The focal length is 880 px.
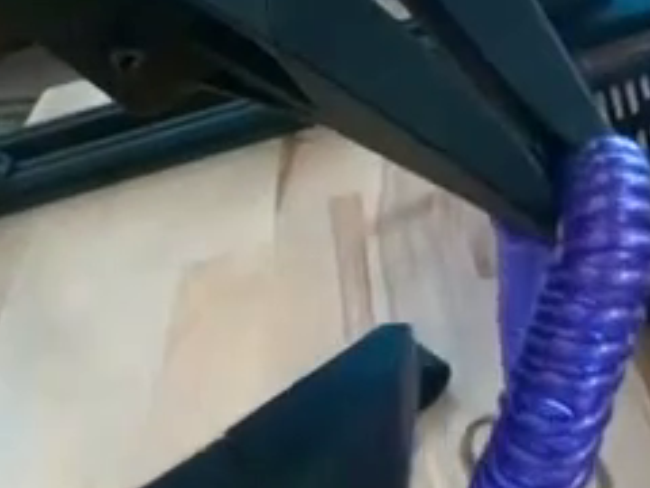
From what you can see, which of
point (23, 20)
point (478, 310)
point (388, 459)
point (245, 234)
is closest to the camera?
point (388, 459)

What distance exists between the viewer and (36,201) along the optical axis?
541 millimetres

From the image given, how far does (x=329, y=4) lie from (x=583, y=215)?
0.120 ft

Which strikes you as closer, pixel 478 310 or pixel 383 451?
pixel 383 451

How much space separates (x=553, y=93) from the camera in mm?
91

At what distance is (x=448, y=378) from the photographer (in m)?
0.307

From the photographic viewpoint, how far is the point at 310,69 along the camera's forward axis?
0.319 ft

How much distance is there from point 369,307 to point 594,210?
0.919 ft

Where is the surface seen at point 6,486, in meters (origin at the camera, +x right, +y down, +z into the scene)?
(-0.110, 0.086, 0.352)

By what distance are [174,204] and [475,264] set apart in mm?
193

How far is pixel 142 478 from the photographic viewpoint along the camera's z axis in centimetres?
33.0

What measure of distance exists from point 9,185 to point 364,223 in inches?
8.93

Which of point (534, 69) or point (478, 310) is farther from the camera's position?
point (478, 310)

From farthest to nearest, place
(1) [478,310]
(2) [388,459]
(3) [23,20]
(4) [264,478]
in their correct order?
(1) [478,310] → (3) [23,20] → (2) [388,459] → (4) [264,478]

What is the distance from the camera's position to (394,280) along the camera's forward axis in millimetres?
371

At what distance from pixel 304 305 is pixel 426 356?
0.087 m

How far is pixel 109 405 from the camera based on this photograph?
370mm

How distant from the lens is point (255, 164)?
1.648 feet

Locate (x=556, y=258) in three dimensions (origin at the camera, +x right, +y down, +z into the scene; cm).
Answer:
(2.4, 0.2, 8.7)

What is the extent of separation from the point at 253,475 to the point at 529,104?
0.046 m

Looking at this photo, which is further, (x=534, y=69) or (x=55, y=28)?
(x=55, y=28)

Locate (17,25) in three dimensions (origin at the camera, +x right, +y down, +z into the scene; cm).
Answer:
(-3.7, -2.7, 11.8)

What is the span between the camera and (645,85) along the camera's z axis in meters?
0.349
